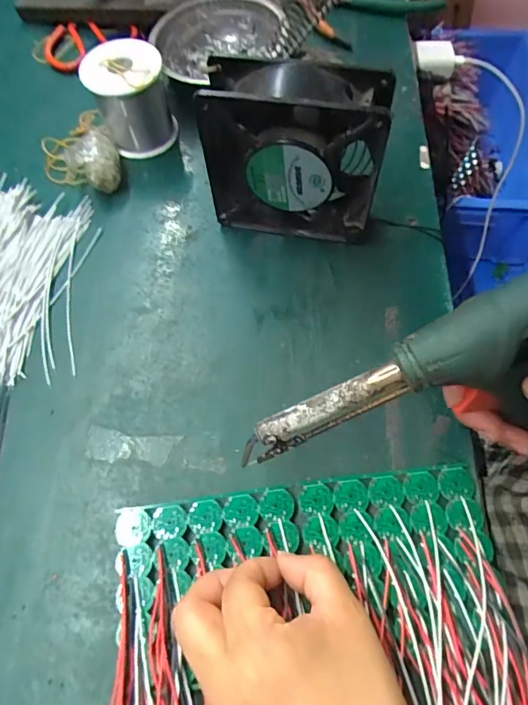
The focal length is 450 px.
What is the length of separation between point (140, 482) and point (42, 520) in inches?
2.49

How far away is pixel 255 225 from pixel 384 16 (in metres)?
0.318

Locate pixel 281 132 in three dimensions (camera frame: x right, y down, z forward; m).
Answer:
(0.011, -0.140, 0.289)

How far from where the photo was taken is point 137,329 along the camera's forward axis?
0.338 meters

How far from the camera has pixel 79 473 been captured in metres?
0.294

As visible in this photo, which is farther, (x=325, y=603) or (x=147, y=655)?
(x=147, y=655)

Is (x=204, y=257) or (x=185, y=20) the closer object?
(x=204, y=257)

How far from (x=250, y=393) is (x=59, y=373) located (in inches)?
5.39

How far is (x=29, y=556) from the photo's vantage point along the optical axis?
0.276m

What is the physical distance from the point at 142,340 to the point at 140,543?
13.9cm

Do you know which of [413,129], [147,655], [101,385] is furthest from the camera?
[413,129]

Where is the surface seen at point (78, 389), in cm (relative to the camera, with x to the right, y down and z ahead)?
(-13.1, 2.6, 31.9)

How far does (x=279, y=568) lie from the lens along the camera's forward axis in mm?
244

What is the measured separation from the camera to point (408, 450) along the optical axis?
295mm

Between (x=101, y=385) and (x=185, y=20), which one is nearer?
(x=101, y=385)

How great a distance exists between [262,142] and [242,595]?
0.263 metres

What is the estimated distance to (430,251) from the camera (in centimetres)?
35.7

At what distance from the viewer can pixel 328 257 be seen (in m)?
0.360

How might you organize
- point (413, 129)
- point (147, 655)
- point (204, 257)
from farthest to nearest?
1. point (413, 129)
2. point (204, 257)
3. point (147, 655)

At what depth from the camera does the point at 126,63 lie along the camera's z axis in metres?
0.375

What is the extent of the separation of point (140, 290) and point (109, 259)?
41 mm

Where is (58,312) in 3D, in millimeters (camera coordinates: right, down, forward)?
(-155, -30, 343)

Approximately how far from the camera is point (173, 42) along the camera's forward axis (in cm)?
45.0
